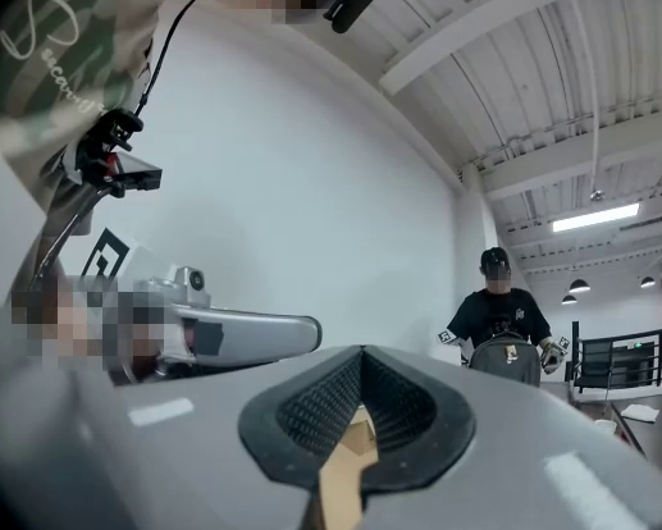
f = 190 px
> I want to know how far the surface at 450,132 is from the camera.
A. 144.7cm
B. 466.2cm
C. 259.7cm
A. 144.7cm
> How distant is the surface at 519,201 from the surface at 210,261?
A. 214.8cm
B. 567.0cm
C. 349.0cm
C. 349.0cm
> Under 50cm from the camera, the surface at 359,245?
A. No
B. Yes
A. No
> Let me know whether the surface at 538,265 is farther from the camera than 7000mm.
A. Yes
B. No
B. No
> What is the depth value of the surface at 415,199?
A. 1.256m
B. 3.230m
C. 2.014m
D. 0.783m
A. 1.256m
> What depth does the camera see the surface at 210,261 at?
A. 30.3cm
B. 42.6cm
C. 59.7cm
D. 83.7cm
C. 59.7cm
